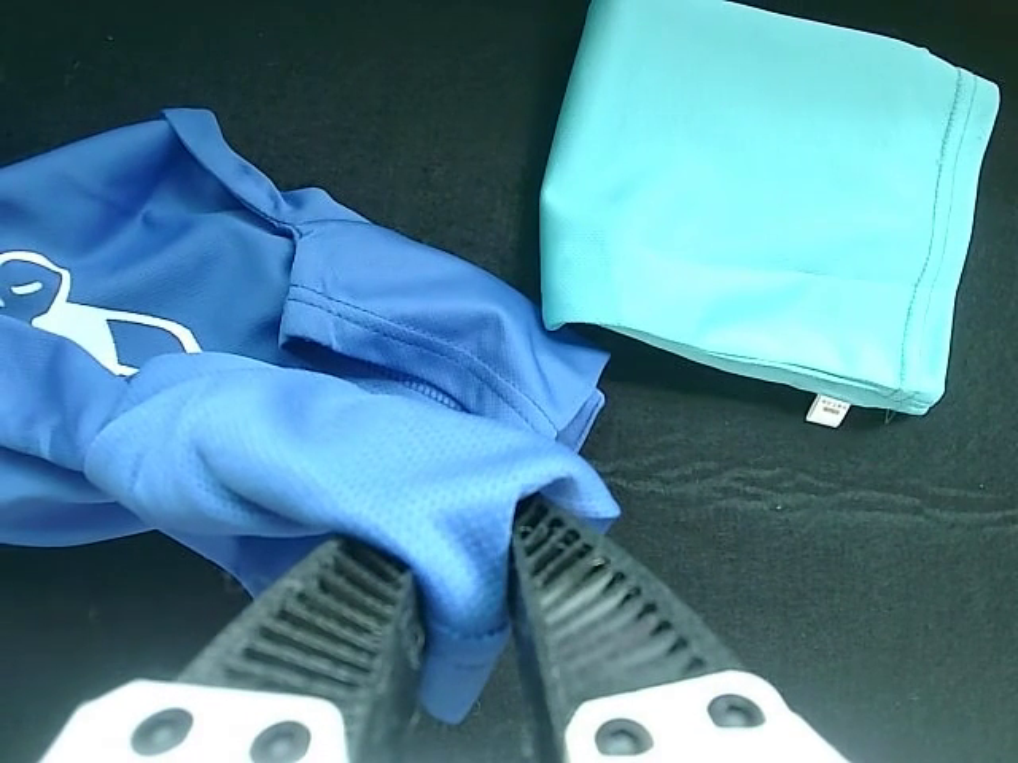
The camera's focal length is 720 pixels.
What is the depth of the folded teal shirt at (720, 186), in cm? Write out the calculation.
Real span ≈ 17.3 cm
Opposite edges: (550, 148), (969, 243)
Apparent span = √((969 − 550)² + (243 − 148)²) = 430 px
Distance = focal length × real span / apparent span = 720 × 17.3 / 430 = 29.0 cm
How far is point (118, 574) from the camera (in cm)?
25.8
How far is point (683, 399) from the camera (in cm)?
29.3
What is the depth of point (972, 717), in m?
0.291
